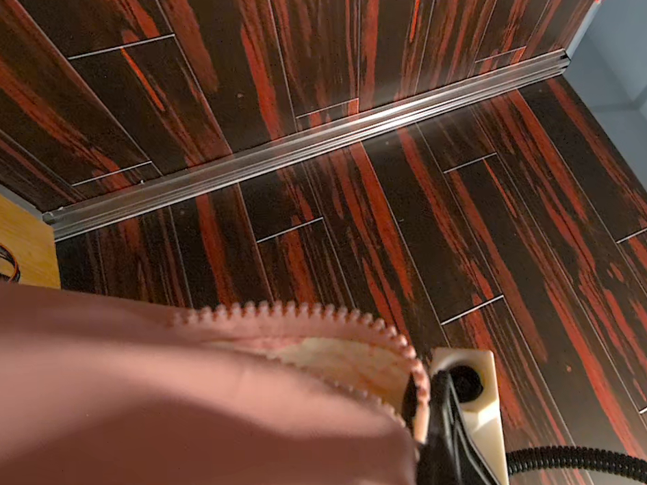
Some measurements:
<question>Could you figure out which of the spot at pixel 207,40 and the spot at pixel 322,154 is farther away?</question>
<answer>spot at pixel 322,154</answer>
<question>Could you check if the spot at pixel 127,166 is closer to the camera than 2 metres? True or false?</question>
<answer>true</answer>
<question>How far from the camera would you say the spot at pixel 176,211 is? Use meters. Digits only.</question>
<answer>0.805</answer>
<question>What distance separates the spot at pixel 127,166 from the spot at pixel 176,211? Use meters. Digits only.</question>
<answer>0.099</answer>
